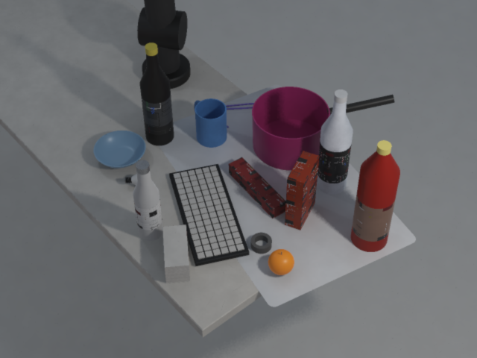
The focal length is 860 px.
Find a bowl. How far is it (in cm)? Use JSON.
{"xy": [119, 148], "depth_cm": 226.1}
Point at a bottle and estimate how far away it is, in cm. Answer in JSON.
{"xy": [335, 148], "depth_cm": 203.2}
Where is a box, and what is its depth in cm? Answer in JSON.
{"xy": [301, 190], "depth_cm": 196.9}
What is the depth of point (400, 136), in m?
3.462
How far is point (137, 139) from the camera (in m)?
2.257
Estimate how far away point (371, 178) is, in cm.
185.7
